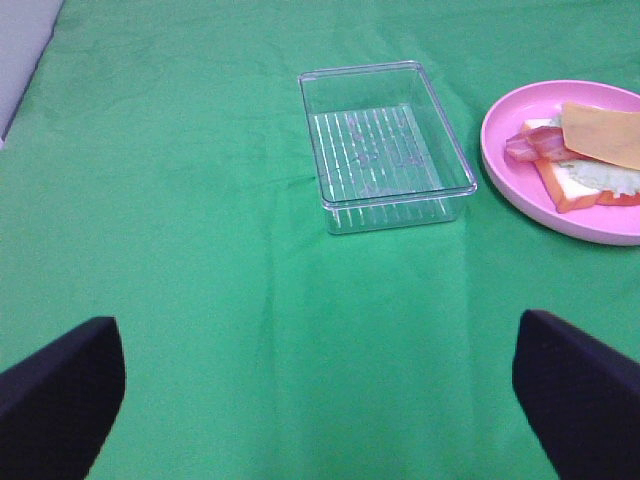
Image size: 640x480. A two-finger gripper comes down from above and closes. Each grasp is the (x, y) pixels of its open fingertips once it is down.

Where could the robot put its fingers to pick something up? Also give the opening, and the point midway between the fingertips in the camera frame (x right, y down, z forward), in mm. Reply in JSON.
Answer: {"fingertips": [[411, 139], [462, 139]], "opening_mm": 51, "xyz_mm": [119, -79, 496]}

